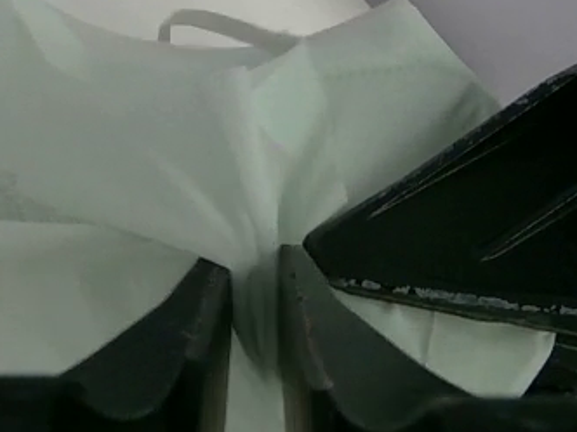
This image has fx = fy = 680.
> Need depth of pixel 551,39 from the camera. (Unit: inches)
27.8 in
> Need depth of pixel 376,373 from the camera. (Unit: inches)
3.2 in
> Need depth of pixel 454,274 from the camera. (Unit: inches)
5.9 in
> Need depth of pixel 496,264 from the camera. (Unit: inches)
5.9 in
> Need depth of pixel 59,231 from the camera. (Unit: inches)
6.1 in
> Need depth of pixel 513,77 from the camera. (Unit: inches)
30.0 in
